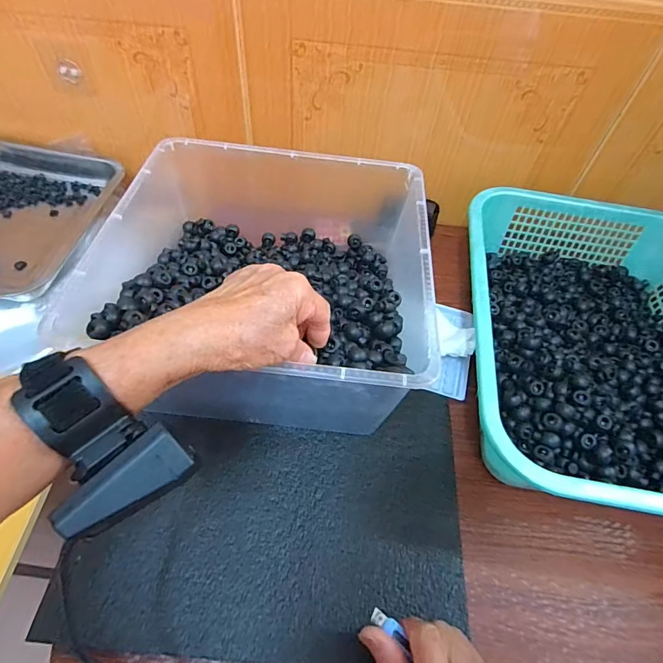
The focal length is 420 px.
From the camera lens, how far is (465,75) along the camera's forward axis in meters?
0.48

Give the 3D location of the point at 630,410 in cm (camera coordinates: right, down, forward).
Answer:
(30.0, 7.9, 42.4)

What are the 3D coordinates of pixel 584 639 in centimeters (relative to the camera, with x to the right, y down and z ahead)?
(21.4, 26.0, 35.6)

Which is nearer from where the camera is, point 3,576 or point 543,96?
point 3,576

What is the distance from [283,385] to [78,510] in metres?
0.17

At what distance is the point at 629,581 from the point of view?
38.2cm

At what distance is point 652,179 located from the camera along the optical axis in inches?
22.48

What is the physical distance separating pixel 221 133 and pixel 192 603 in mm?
527

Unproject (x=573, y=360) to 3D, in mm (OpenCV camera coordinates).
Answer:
(252, 30, 440)

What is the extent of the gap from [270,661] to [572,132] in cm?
64.1

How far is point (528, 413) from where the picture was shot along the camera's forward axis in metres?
0.41

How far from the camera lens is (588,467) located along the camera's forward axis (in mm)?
389

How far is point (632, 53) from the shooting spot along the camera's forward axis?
17.89 inches

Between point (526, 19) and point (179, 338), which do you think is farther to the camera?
point (526, 19)

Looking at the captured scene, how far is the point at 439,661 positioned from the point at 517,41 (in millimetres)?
569

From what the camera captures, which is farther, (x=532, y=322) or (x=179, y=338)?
(x=532, y=322)

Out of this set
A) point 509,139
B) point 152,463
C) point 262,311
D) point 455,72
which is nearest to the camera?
point 152,463

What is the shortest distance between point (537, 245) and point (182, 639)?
58.8cm

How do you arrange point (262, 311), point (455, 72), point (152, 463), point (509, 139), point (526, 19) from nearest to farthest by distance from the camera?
point (152, 463)
point (262, 311)
point (526, 19)
point (455, 72)
point (509, 139)

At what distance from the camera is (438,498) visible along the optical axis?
15.82 inches

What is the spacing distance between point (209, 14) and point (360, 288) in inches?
12.92

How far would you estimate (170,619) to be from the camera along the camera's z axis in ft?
1.08

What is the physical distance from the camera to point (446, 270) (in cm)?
59.4
